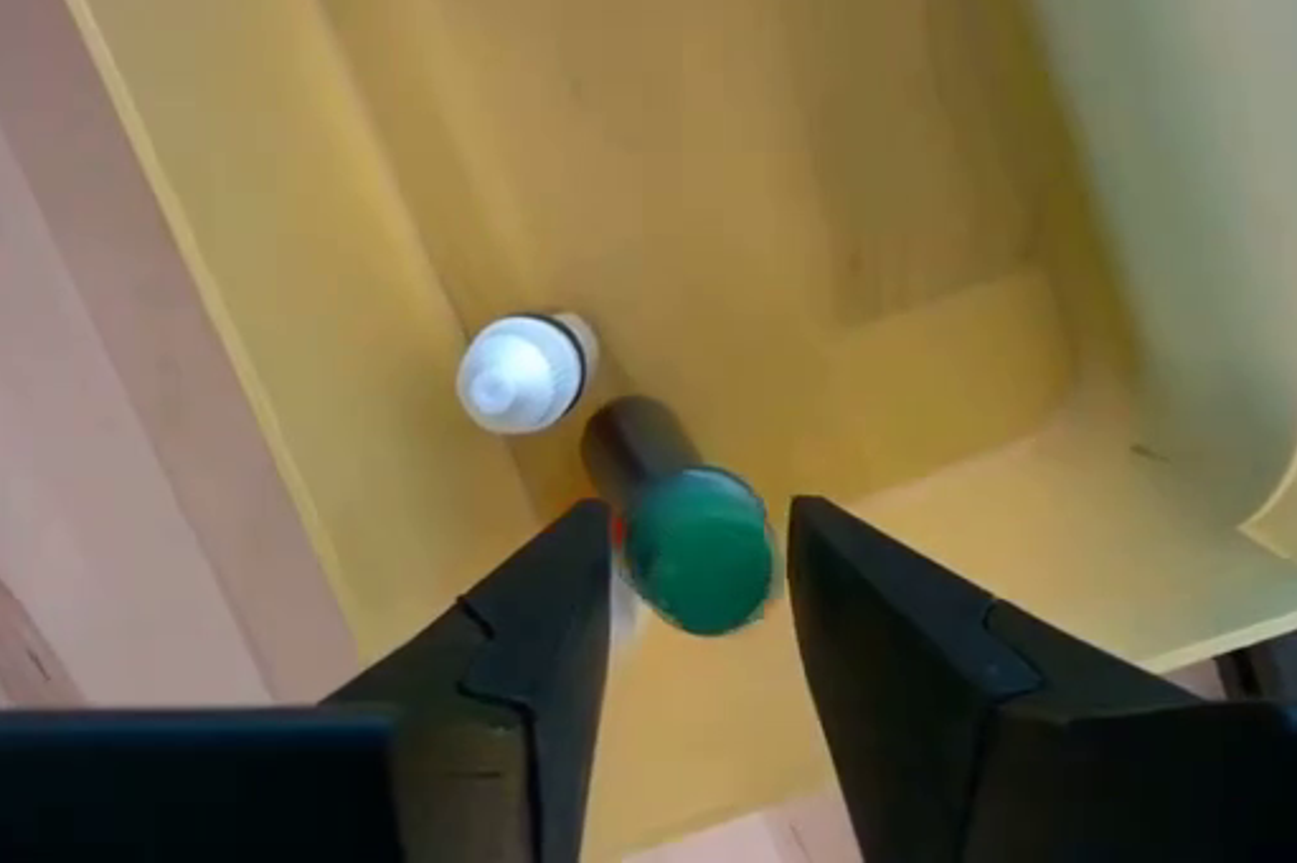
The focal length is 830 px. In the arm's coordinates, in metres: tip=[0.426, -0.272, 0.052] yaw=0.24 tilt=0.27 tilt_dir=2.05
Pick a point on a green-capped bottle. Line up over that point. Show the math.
Green-capped bottle: at (681, 521)
Where the gripper would land: (715, 547)
Error right in the image: about -0.004 m
Error up in the image: about 0.005 m
Image right, in the arm's axes = (cos(yaw), sin(yaw)) = (cos(0.24), sin(0.24)) = (0.971, 0.238)
Image up, in the arm's axes = (-sin(yaw), cos(yaw)) = (-0.238, 0.971)
Move = error right * image right + error up * image up = -0.004 * (0.971, 0.238) + 0.005 * (-0.238, 0.971) = (-0.005, 0.004) m
Target = tip + move = (0.426, -0.272) + (-0.005, 0.004) = (0.421, -0.268) m
Distance to move = sqrt((-0.005)^2 + 0.004^2) = 0.006 m
Lined up already (within 0.02 m)? 0.006 < 0.02, so yes
